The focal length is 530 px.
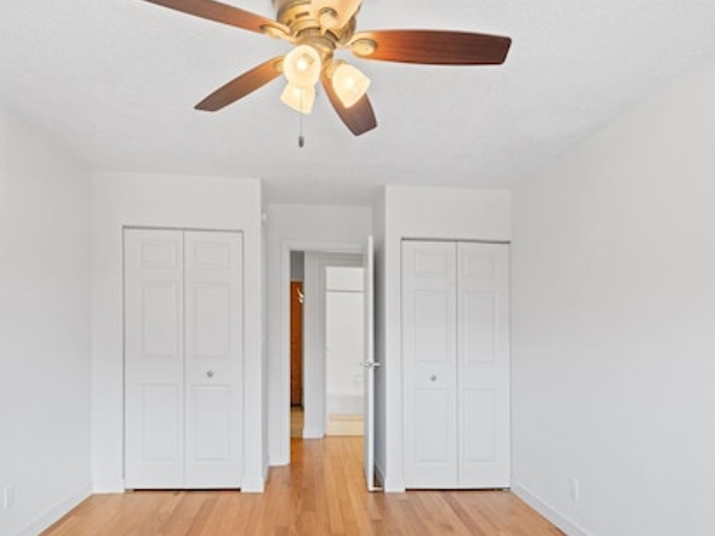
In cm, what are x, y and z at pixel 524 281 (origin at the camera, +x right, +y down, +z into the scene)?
(127, 10, 404)

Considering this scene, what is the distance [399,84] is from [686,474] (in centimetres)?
213

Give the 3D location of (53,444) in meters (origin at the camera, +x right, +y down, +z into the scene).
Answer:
(-1.90, 1.10, 3.28)

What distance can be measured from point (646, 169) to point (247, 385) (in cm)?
301

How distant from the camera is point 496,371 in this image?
14.0 feet

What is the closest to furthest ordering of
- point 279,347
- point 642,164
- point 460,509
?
1. point 642,164
2. point 460,509
3. point 279,347

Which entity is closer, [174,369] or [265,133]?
[265,133]

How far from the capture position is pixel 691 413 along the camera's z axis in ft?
7.59

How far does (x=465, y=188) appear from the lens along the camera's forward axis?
426 cm

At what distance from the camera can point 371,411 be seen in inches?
158

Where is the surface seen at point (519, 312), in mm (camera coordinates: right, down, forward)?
(1251, 340, 4128)

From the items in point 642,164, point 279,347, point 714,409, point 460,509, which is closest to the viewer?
point 714,409

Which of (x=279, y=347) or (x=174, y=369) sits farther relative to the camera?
(x=279, y=347)

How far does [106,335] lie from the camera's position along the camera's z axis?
389cm

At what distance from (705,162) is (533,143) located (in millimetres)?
1123

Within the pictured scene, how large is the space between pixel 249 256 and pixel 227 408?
116 cm

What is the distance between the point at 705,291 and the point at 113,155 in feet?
11.3

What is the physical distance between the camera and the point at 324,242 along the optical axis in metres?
4.91

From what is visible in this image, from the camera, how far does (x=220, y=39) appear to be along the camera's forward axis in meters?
2.00

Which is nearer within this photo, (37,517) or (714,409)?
(714,409)

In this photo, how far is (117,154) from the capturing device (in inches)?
136

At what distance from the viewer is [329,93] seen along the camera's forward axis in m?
1.69

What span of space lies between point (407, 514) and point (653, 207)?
247cm
